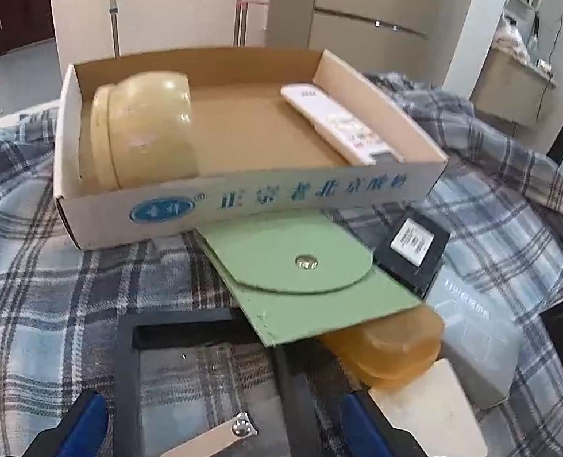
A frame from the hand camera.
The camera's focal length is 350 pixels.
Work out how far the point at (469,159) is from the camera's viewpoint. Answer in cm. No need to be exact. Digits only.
32
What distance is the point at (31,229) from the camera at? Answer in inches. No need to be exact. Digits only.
7
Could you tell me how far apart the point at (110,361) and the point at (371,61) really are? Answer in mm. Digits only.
1427
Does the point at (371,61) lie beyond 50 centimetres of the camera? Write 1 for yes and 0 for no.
1
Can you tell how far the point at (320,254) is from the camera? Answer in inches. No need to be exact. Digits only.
6
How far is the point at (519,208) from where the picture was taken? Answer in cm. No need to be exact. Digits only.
30
